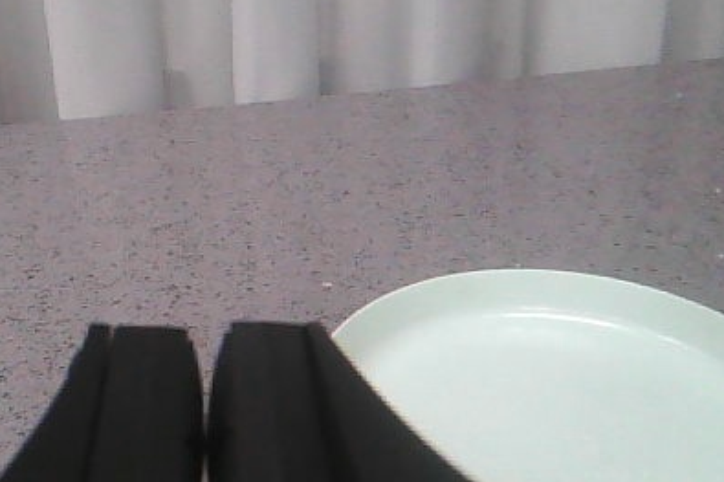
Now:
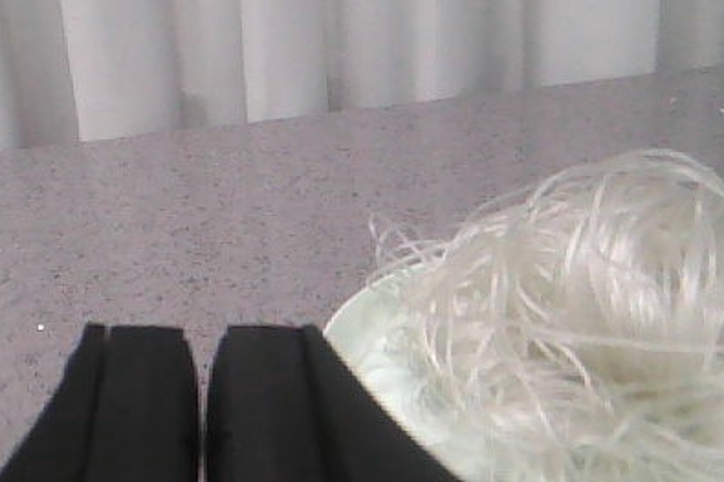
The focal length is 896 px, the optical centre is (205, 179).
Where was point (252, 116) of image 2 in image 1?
[239, 97]
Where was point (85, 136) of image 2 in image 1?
[64, 114]
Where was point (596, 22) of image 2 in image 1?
[601, 10]
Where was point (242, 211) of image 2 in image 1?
[228, 207]
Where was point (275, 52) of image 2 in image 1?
[266, 32]
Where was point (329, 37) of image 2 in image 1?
[322, 17]
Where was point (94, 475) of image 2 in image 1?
on the gripper
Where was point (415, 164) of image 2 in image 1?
[409, 159]
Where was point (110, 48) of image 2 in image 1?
[92, 23]
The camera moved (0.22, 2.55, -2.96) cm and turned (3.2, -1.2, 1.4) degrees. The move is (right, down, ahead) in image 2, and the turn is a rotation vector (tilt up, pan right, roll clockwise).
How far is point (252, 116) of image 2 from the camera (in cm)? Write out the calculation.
In image 1: (239, 97)
Lens distortion: small
Corrected for the turn = (239, 97) rotated by (-3.2, 1.2, -1.4) degrees = (256, 146)
Shift in y = 146 - 116 = 30 px
Pixels from centre = 146 - 179 = -33 px
Depth = (focal length * move down - pixels from centre * move ahead) / shift = (896 * 2.55 - (-33) * (-2.96)) / 30 = (2284.8 - 97.68) / 30 = 2187.12 / 30 = 72.9 cm
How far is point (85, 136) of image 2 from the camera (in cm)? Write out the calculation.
In image 1: (64, 114)
Lens distortion: small
Corrected for the turn = (64, 114) rotated by (-3.2, 1.2, -1.4) degrees = (83, 167)
Shift in y = 167 - 136 = 31 px
Pixels from centre = 167 - 179 = -12 px
Depth = (focal length * move down - pixels from centre * move ahead) / shift = (896 * 2.55 - (-12) * (-2.96)) / 31 = (2284.8 - 35.52) / 31 = 2249.28 / 31 = 72.6 cm
